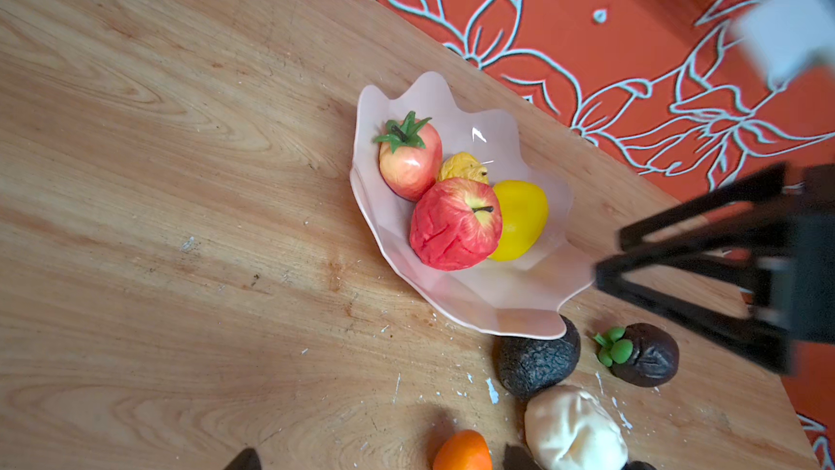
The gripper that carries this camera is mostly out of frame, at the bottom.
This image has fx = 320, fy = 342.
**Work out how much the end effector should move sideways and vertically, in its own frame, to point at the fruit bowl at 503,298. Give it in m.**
Right: 0.115 meters and down: 0.060 meters.

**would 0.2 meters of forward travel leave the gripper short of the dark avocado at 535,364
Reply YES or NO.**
NO.

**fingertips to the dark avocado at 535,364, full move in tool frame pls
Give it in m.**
Right: 0.127 meters, down: 0.087 meters and forward: 0.142 meters.

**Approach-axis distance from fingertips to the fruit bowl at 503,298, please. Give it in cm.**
19.5 centimeters.

